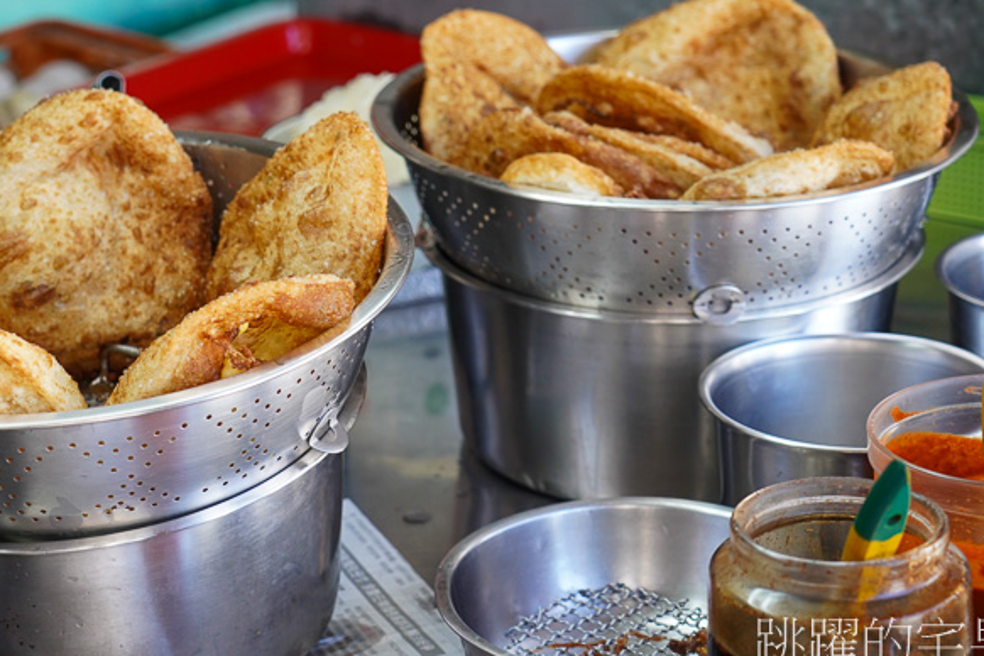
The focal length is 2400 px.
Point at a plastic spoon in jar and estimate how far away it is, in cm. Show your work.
Pixel: (881, 516)
Endpoints: (861, 560), (903, 464)
Size in the image = sqrt((903 - 861)^2 + (560 - 464)^2) = 105 px
Real size: about 4.1 cm
Depth = focal length * real size / size in the image = 2400 * 4.1 / 105 = 93.7 cm
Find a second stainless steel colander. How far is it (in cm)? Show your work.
Pixel: (661, 232)
Endpoints: (423, 212), (915, 242)
Size in the image = sqrt((915 - 423)^2 + (242 - 212)^2) = 493 px
Real size: about 24.6 cm
Depth = focal length * real size / size in the image = 2400 * 24.6 / 493 = 119.8 cm
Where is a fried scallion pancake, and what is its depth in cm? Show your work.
Pixel: (80, 227)
Endpoints: (19, 332), (147, 112)
Size in the image = sqrt((147 - 19)^2 + (332 - 112)^2) = 255 px
Real size: about 12.7 cm
Depth = focal length * real size / size in the image = 2400 * 12.7 / 255 = 119.5 cm
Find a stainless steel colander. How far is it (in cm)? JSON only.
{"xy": [82, 443], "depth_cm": 100.0}
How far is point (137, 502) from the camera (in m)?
1.034
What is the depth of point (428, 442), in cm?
136.1
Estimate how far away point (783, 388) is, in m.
1.204
